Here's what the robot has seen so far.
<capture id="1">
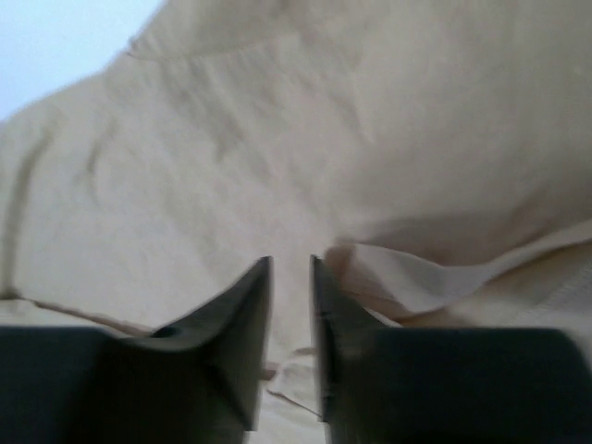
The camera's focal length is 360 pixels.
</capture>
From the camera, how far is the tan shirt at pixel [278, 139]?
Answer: 188 mm.
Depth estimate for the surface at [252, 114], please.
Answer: It's roughly 192 mm from the lens.
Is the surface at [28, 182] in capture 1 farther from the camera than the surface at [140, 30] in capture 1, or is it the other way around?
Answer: The surface at [28, 182] in capture 1, by depth.
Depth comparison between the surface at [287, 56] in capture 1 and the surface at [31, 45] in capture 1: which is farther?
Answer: My answer is the surface at [31, 45] in capture 1.
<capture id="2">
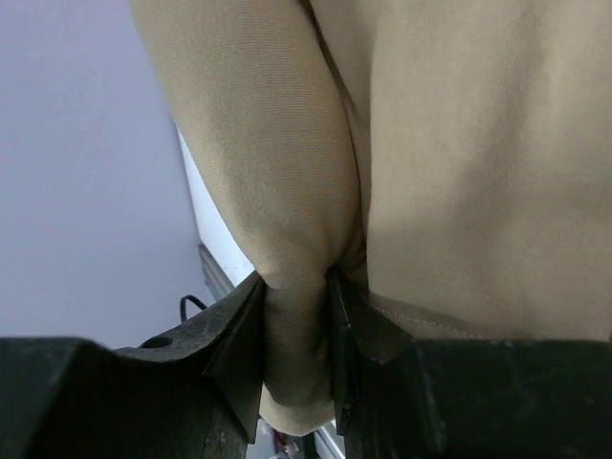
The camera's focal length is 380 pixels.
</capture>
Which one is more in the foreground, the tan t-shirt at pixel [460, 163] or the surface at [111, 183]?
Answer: The tan t-shirt at pixel [460, 163] is closer to the camera.
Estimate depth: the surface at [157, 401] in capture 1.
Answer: Estimated at 53 mm.
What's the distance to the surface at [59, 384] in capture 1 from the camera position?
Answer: Its depth is about 33 mm.
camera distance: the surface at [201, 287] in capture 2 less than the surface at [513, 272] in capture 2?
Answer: no
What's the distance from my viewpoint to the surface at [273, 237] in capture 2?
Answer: About 120 mm from the camera.
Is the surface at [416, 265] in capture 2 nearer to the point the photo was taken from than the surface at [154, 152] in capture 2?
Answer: yes
